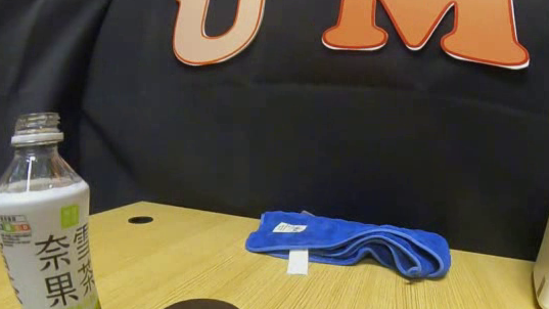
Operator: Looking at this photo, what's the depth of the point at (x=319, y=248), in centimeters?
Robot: 46.1 centimeters or so.
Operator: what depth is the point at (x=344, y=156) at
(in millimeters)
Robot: Around 579 millimeters.
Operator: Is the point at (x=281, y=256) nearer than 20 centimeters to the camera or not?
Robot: no
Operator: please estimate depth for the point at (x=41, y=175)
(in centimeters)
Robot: Looks like 12.9 centimeters.
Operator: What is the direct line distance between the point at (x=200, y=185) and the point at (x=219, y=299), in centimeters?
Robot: Just about 42.9 centimeters.
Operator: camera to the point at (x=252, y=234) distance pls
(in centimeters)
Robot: It's about 54.0 centimeters away.
